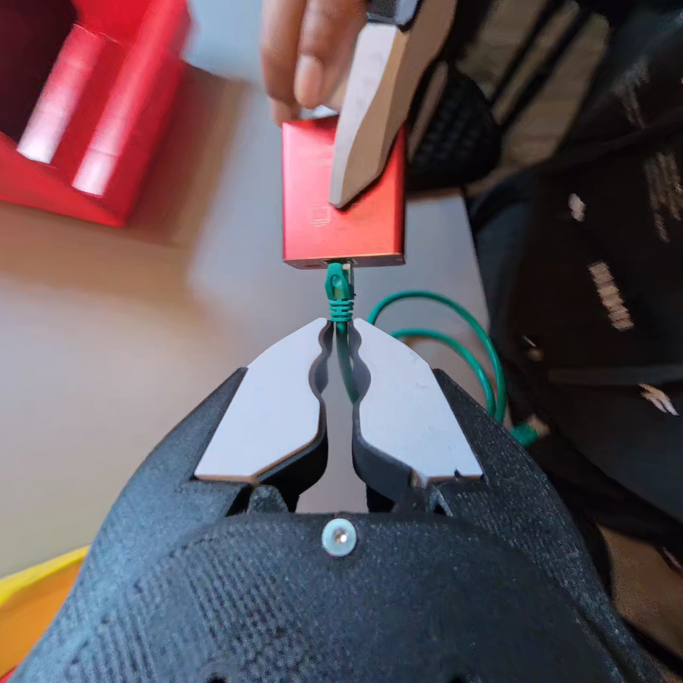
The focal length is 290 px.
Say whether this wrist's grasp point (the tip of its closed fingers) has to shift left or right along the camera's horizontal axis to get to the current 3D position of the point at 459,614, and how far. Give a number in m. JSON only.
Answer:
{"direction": "right", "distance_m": 0.017}

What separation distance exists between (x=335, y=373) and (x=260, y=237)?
139mm

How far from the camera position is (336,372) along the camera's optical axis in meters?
0.24

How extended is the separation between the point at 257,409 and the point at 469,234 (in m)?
0.28

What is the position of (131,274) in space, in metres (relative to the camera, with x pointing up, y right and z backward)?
(0.056, -0.174, -0.237)

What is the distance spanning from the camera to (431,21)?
0.325ft

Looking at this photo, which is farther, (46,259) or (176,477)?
(46,259)

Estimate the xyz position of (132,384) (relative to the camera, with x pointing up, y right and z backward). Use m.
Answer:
(-0.033, -0.163, -0.222)

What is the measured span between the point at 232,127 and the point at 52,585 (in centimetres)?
38.6

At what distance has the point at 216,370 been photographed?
0.23 m

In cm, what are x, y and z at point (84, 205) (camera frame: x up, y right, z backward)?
(9.5, -18.0, -20.0)

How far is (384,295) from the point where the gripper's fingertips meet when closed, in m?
0.13

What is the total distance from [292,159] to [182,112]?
23.0 cm

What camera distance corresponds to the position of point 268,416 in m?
0.08

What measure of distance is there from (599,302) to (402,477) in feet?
0.76

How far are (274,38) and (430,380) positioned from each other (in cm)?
13.9

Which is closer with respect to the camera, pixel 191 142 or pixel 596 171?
pixel 596 171

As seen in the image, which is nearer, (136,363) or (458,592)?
(458,592)

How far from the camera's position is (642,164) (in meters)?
0.18

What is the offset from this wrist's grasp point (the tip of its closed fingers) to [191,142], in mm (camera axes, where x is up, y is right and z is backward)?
(175, -139, -121)

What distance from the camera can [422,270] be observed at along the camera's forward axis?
27.0 centimetres

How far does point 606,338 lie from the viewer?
206 mm

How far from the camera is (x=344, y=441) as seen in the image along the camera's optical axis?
0.23m

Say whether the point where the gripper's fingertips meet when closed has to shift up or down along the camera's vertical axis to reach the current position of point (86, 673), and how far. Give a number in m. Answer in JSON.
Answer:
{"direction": "down", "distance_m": 0.052}

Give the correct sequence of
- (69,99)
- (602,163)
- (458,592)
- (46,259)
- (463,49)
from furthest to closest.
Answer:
(69,99)
(46,259)
(602,163)
(463,49)
(458,592)

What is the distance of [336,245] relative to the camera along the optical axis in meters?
0.13

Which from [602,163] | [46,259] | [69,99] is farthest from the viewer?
[69,99]
